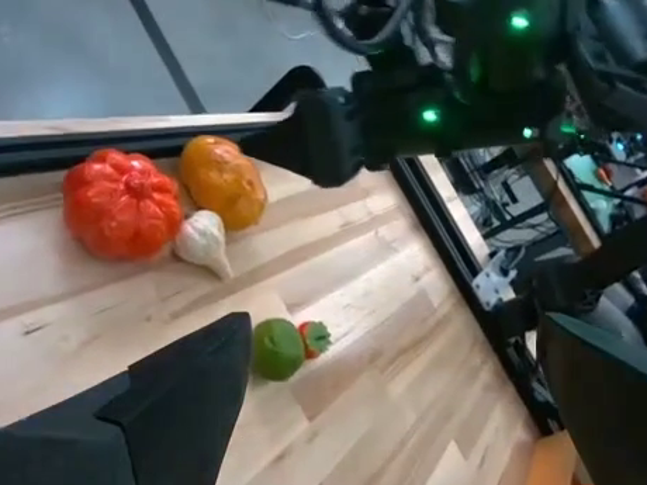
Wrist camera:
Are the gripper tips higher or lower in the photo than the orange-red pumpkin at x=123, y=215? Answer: lower
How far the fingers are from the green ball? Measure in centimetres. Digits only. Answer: 27.2
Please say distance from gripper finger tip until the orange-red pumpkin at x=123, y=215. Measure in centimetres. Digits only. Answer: 26.2
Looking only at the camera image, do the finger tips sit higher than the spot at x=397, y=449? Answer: yes
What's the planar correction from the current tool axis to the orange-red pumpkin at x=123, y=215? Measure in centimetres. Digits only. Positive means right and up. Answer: -16.9, -2.3
